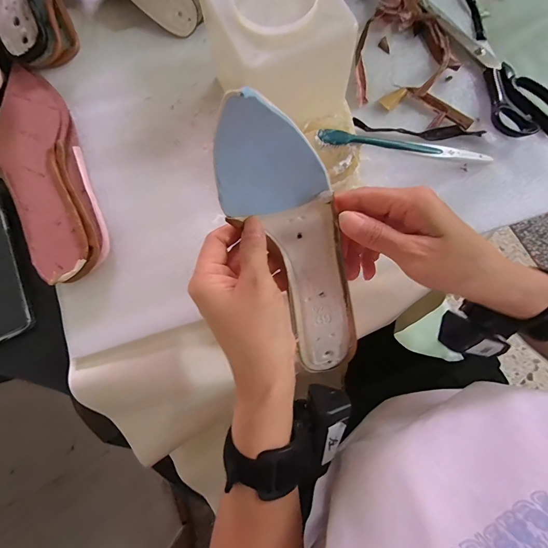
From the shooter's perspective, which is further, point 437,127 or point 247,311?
point 437,127

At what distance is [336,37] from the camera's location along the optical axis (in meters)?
0.25

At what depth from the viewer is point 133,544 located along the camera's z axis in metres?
0.64

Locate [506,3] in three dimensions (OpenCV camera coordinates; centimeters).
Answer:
(28.2, -32.8, 39.3)

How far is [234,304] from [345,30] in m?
0.23

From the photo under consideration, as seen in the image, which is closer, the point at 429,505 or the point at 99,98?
the point at 429,505

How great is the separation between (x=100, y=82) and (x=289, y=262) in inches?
12.61

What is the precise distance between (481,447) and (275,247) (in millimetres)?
179

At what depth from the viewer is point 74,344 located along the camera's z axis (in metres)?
0.30

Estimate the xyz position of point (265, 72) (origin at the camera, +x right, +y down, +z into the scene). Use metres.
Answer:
(-0.007, -0.156, 0.252)

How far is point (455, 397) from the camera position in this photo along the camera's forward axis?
0.776 ft

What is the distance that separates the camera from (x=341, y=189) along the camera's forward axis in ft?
0.96

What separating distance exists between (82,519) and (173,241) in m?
0.56

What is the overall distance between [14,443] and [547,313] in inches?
27.21

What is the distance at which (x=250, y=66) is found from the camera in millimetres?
247

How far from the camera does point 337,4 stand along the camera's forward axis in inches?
9.73

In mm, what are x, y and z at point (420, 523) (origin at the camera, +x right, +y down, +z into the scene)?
(76, 128, 167)

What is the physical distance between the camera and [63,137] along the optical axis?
34.3cm

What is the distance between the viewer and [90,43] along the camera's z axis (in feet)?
1.28

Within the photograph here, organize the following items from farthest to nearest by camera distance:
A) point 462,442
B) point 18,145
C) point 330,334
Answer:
point 18,145 > point 330,334 > point 462,442

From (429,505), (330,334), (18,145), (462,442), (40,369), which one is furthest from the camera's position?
(18,145)

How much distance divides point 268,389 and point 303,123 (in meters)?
0.22

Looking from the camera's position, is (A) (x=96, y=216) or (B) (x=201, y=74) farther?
(B) (x=201, y=74)
